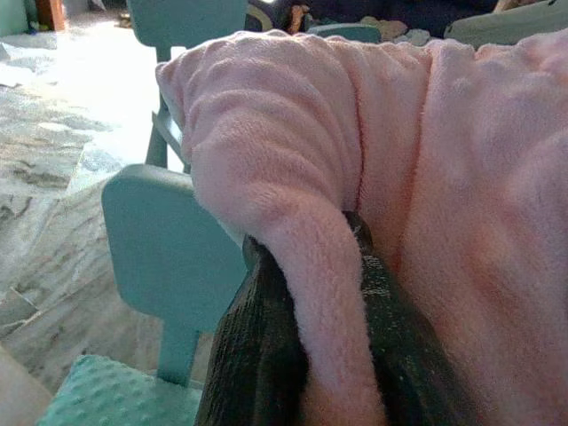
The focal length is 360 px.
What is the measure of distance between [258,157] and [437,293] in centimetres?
4.9

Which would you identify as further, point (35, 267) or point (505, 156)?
point (35, 267)

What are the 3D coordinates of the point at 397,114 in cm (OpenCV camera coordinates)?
(3.5, -3.1, 11.4)

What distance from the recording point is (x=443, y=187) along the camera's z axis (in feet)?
0.32

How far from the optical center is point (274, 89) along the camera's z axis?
0.10 m

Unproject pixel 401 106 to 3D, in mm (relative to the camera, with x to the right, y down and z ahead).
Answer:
(37, -35, 115)

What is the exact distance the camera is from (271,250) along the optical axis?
65 mm

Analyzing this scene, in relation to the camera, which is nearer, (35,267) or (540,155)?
(540,155)

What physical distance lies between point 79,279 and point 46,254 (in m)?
0.13

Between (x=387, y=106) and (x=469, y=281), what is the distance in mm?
61

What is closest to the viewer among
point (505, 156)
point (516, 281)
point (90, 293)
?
point (516, 281)

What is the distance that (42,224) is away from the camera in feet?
3.43

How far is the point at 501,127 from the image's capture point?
0.331 feet

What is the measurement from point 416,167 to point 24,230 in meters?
1.20

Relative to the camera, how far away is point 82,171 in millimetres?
1241

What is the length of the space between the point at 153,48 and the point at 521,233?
3.670 feet

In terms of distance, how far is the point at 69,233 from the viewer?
3.418 ft

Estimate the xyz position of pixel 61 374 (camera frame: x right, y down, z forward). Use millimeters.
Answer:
(-482, 341, 779)

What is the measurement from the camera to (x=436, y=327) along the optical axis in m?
0.07

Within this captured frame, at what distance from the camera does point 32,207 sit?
1079 mm

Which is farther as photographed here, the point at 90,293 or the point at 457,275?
the point at 90,293

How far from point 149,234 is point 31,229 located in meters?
0.89

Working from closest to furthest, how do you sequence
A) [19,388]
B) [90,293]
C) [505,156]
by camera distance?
1. [505,156]
2. [19,388]
3. [90,293]
